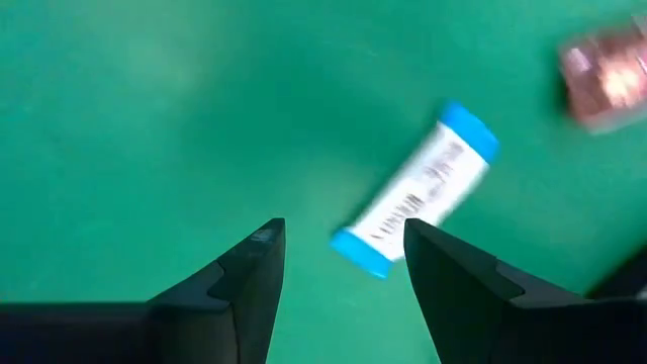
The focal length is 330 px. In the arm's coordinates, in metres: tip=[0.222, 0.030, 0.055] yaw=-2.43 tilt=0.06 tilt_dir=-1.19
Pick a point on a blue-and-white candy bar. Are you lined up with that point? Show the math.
Blue-and-white candy bar: pixel (414, 202)
Where the gripper would land: (340, 177)
Error right in the image ≈ 0.040 m
Error up in the image ≈ -0.012 m
Image right, in the arm's axes = (cos(yaw), sin(yaw)) = (cos(-2.43), sin(-2.43)) = (-0.757, -0.653)
Image up, in the arm's axes = (-sin(yaw), cos(yaw)) = (0.653, -0.757)
Move = error right * image right + error up * image up = 0.040 * (-0.757, -0.653) + (-0.012) * (0.653, -0.757) = (-0.038, -0.017) m
Goal = tip + move = (0.222, 0.030) + (-0.038, -0.017) = (0.184, 0.013) m
Distance to move = sqrt((-0.038)^2 + (-0.017)^2) = 0.042 m
Lined up (within 0.02 m)? 0.042 >= 0.02, so no
